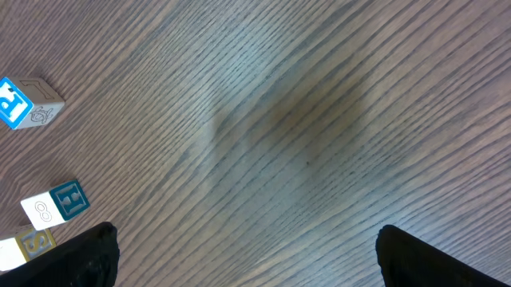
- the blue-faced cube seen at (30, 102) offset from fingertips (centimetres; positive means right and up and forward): [-18, +2, +12]
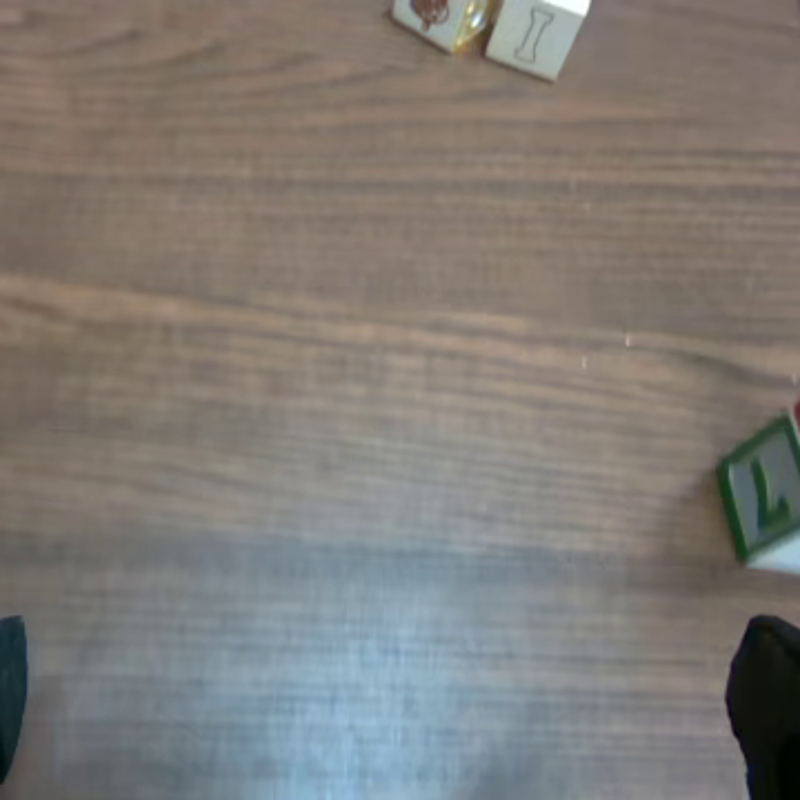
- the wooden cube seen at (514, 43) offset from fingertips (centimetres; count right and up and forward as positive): [+7, +7, +24]
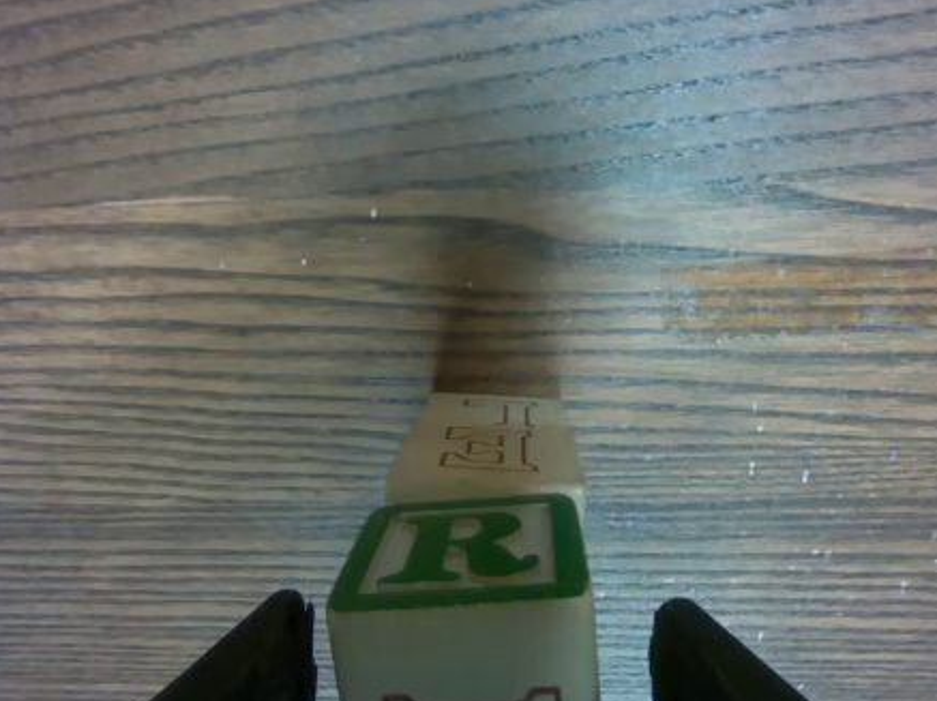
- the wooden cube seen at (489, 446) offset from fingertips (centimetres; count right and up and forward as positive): [+0, +1, +3]
